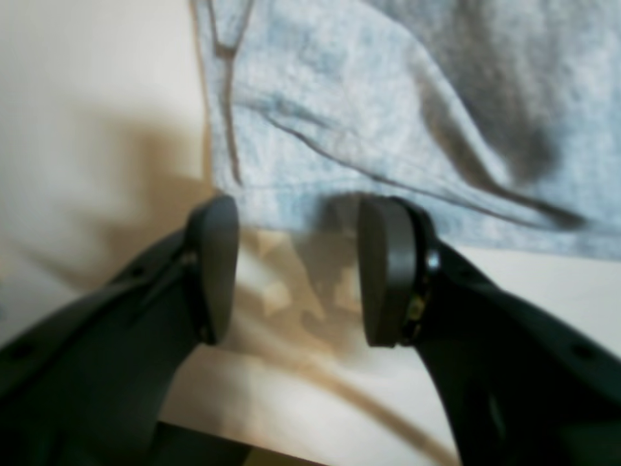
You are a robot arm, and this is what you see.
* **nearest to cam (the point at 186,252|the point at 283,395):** point at 186,252
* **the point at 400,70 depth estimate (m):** 0.101
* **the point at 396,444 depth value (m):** 0.161
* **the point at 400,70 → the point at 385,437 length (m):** 0.154
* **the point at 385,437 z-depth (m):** 0.162
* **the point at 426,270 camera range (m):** 0.083
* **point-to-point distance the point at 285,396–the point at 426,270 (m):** 0.133
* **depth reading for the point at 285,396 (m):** 0.183
